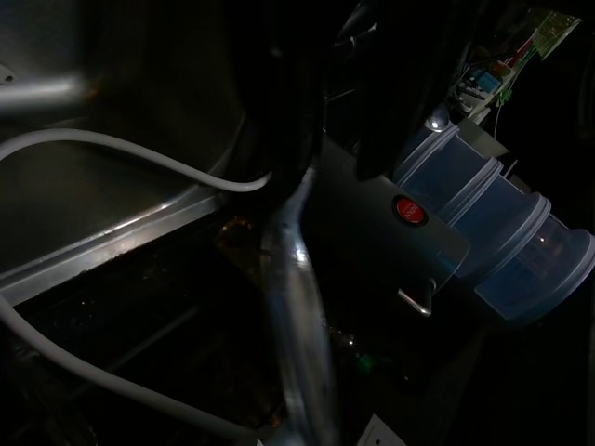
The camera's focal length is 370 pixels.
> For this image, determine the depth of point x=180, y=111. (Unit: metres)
0.421 m
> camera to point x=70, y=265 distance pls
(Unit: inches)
13.3 in
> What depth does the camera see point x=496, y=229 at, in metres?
0.609 m
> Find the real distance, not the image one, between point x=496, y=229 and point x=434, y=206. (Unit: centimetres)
10.6 cm
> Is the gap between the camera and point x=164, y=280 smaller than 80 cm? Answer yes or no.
yes
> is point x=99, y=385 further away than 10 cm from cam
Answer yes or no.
yes
